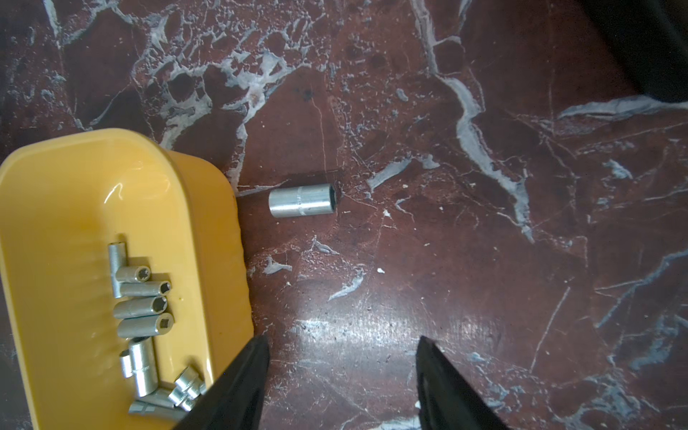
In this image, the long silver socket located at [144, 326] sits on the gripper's left.
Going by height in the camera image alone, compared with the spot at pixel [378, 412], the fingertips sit higher.
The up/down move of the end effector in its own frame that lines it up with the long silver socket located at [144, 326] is 92 mm down.
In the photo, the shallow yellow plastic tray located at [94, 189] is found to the left of the gripper.
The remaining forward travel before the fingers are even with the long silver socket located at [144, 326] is 84 mm.
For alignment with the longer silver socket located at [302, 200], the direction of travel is left.
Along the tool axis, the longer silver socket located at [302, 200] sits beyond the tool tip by 91 mm.
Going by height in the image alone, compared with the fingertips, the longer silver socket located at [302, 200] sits higher.
